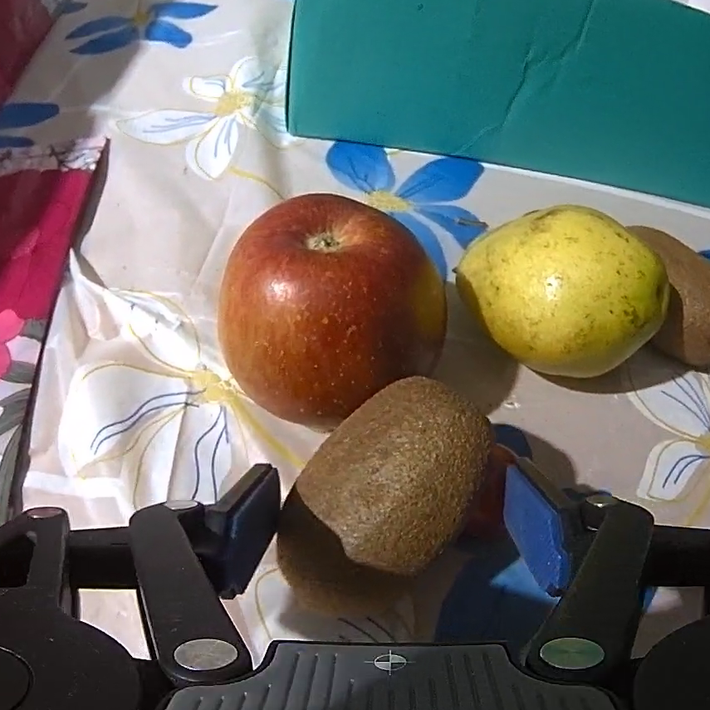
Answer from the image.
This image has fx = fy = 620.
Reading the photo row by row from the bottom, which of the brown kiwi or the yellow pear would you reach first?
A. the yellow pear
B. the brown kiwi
B
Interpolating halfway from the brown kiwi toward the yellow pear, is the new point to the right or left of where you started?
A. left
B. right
B
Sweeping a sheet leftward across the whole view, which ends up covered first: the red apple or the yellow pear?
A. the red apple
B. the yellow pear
B
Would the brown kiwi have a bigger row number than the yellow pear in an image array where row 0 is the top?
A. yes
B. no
A
